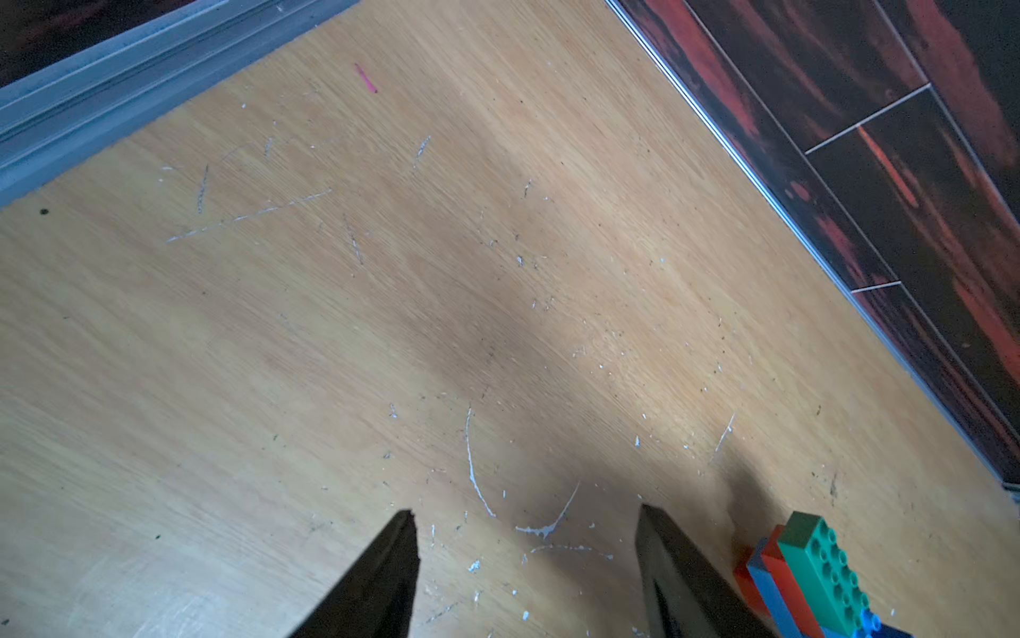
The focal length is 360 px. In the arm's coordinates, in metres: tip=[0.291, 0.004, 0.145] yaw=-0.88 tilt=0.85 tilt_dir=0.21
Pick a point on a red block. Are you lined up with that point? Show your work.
Red block: at (773, 559)
Spot straight below the gripper: (412, 469)
Error right in the image: about 0.253 m
Error up in the image: about -0.066 m
Image right, in the arm's axes = (cos(yaw), sin(yaw)) = (cos(-0.88), sin(-0.88)) = (0.637, -0.771)
Image up, in the arm's axes = (-sin(yaw), cos(yaw)) = (0.771, 0.637)
Move = error right * image right + error up * image up = 0.253 * (0.637, -0.771) + (-0.066) * (0.771, 0.637) = (0.110, -0.237) m
New position = tip + move = (0.291, 0.004) + (0.110, -0.237) = (0.401, -0.233) m
Length of the move = sqrt(0.110^2 + (-0.237)^2) = 0.261 m
Lined up (within 0.02 m)? 0.261 >= 0.02, so no
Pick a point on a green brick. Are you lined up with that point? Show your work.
Green brick: at (816, 559)
Spot straight below the gripper: (412, 469)
Error right in the image: about 0.256 m
Error up in the image: about -0.060 m
Image right, in the arm's axes = (cos(yaw), sin(yaw)) = (cos(-0.88), sin(-0.88)) = (0.637, -0.771)
Image up, in the arm's axes = (-sin(yaw), cos(yaw)) = (0.771, 0.637)
Move = error right * image right + error up * image up = 0.256 * (0.637, -0.771) + (-0.060) * (0.771, 0.637) = (0.117, -0.236) m
New position = tip + move = (0.291, 0.004) + (0.117, -0.236) = (0.408, -0.232) m
Length of the move = sqrt(0.117^2 + (-0.236)^2) = 0.263 m
Lined up (within 0.02 m)? 0.263 >= 0.02, so no
